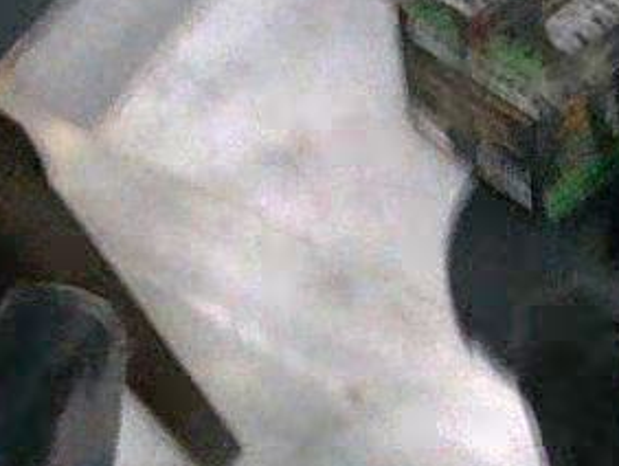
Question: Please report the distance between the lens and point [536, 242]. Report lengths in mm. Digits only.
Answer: 763

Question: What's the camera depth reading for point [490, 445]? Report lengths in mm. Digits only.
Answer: 701

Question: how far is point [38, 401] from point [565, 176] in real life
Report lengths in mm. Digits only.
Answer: 707

